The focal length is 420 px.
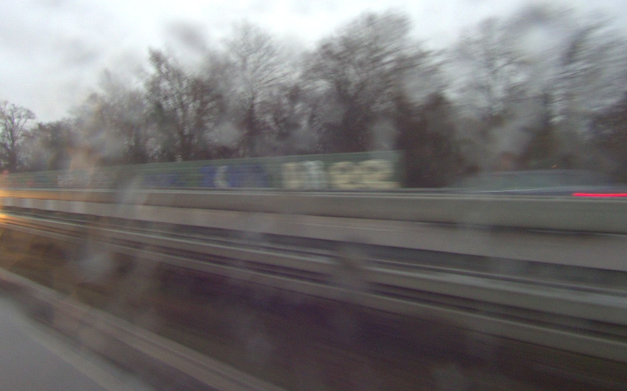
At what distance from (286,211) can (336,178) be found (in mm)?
18901

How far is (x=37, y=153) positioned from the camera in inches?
2319

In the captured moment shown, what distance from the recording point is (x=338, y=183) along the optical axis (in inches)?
891

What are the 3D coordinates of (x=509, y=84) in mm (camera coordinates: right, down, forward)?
(15766, -8724, 35022)

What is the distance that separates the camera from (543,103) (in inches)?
1070

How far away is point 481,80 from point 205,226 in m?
25.5

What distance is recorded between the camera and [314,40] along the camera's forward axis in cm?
187

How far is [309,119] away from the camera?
28.9 m

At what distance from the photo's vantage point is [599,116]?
24.4 meters

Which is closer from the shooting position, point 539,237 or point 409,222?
point 539,237

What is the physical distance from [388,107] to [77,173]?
35.6m

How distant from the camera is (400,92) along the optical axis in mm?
24055

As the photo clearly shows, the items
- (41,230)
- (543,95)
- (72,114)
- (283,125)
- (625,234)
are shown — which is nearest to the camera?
(625,234)

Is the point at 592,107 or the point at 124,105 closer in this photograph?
the point at 592,107

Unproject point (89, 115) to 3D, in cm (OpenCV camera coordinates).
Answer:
(-2468, -852, 4416)

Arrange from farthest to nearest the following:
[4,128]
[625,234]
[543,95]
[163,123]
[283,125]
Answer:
1. [4,128]
2. [163,123]
3. [283,125]
4. [543,95]
5. [625,234]

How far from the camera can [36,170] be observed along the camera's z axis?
5879 centimetres

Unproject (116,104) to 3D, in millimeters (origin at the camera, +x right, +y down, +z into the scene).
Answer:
(-19168, -8574, 39118)

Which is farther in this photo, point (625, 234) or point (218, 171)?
point (218, 171)

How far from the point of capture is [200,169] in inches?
1168

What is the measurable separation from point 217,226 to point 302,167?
42.2ft

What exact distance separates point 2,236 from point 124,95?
33146 millimetres

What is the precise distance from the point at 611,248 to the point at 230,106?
2992 centimetres
